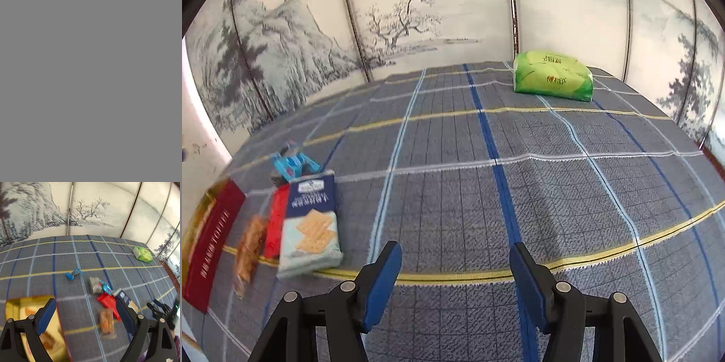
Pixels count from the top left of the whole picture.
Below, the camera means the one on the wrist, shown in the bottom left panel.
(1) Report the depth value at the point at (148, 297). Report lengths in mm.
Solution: 328
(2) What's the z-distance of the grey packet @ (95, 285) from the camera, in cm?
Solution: 28.3
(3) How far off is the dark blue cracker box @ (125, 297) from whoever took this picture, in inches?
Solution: 11.2
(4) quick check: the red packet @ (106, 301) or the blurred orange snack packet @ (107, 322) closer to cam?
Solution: blurred orange snack packet
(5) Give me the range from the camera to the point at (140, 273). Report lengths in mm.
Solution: 415
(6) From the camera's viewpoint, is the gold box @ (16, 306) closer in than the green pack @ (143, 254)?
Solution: Yes.
